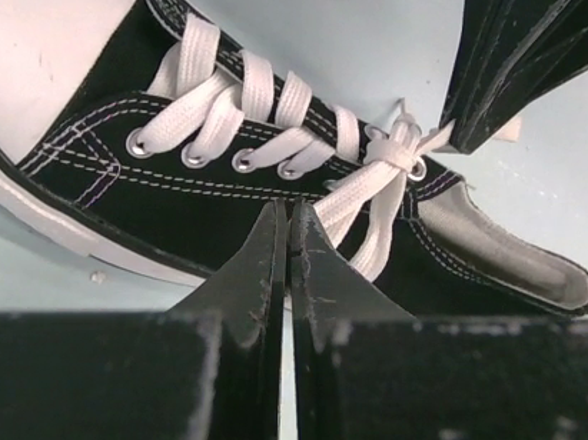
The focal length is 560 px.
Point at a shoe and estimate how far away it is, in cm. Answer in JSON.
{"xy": [85, 95], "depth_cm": 16.0}
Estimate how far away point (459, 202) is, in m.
0.205
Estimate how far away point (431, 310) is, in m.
0.217
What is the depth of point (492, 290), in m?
0.212
